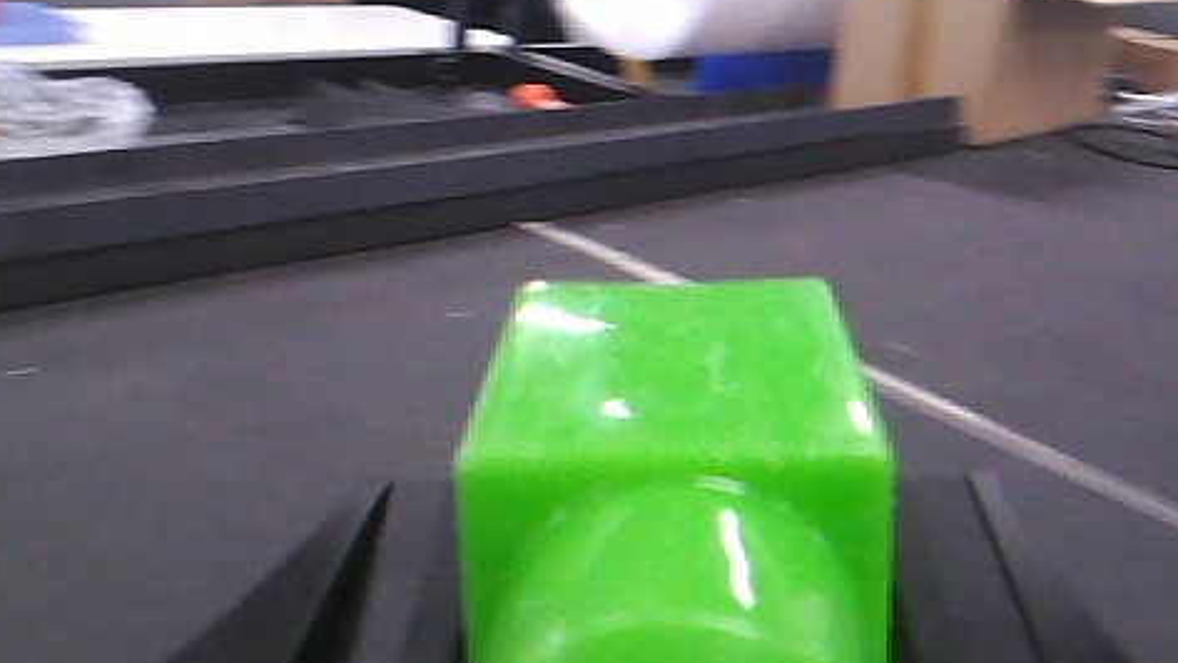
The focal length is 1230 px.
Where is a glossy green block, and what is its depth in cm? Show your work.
Location: (676, 467)
Endpoints: (464, 569), (890, 569)
Size in the image = 890 - 464 = 426 px
Physical size ≈ 3.6 cm
Distance = focal length × physical size / size in the image = 1230 × 3.6 / 426 = 10.4 cm
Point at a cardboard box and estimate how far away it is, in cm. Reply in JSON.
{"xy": [937, 23], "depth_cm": 179.8}
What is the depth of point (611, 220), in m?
1.345
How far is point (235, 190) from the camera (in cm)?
108.9
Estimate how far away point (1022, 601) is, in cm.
10.5
